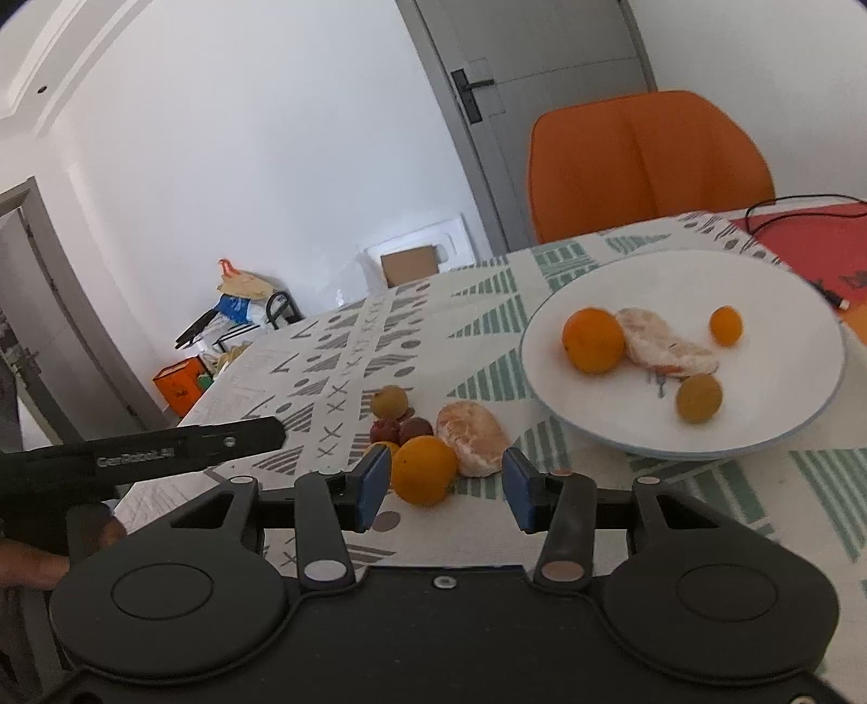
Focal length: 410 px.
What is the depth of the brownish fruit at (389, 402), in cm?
29.1
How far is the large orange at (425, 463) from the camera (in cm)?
22.5
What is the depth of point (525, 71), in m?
1.258
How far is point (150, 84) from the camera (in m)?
1.289
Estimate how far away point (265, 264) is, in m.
1.825
